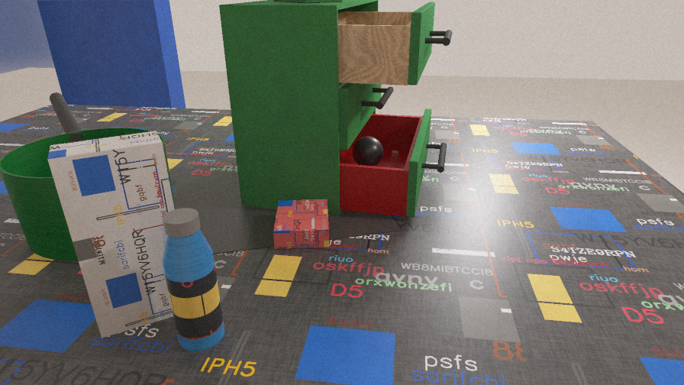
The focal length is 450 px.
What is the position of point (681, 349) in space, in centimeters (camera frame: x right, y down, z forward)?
(32.4, 15.0, 43.1)

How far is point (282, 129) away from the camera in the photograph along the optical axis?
0.641 meters

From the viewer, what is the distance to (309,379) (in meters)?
0.401

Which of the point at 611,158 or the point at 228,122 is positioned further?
the point at 228,122

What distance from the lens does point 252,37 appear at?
596 mm

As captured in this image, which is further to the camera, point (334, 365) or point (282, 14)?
point (282, 14)

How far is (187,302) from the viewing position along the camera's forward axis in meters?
0.408

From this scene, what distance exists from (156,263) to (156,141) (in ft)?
0.406

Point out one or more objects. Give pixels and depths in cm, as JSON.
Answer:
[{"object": "box", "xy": [301, 224], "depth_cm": 59.8}, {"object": "ball", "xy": [367, 151], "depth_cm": 79.4}, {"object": "bottle", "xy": [191, 281], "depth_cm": 40.0}]

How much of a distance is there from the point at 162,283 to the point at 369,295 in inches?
8.63

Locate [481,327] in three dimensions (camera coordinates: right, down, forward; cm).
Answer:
(14.2, 13.7, 46.0)

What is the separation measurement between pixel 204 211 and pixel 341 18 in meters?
0.415

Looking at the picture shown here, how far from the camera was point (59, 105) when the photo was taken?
0.754 metres

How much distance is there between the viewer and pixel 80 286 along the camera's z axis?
0.527m

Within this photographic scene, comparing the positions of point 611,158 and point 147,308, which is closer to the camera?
point 147,308

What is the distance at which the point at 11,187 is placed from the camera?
0.543 metres

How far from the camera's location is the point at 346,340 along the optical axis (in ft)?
1.459

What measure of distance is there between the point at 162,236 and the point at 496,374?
13.28 inches
